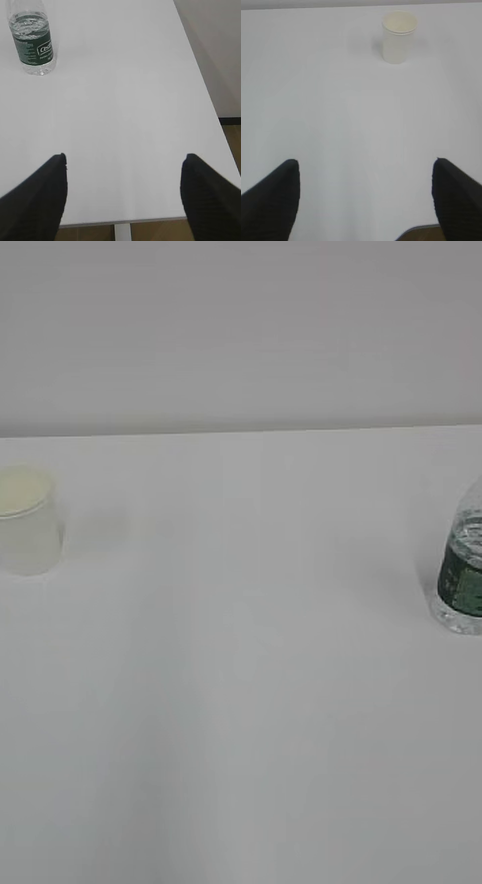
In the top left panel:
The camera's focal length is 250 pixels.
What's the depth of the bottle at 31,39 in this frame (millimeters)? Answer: about 388 millimeters
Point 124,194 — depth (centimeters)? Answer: about 34.0 centimeters
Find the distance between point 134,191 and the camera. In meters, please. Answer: about 0.344 meters
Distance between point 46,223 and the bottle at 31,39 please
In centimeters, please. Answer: about 35.5 centimeters
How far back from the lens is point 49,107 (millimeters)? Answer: about 416 millimeters
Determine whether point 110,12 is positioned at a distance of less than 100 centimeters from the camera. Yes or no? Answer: yes
